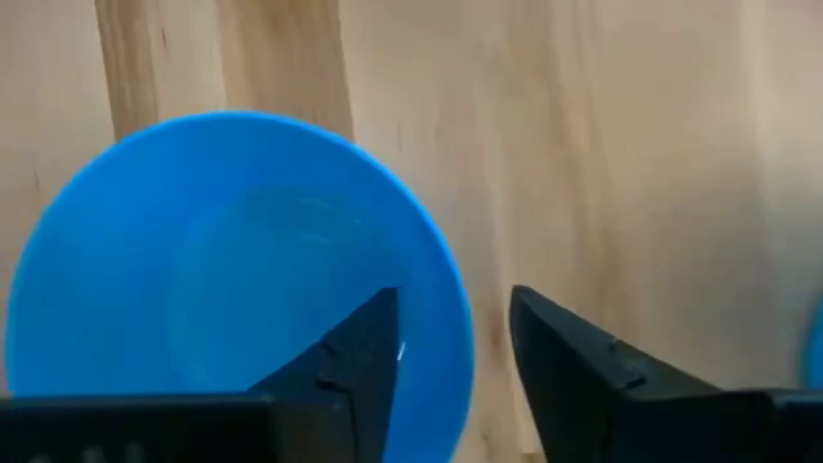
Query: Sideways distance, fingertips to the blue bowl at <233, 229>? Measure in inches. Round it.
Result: left: 3 in
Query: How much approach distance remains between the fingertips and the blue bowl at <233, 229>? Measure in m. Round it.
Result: 0.03 m
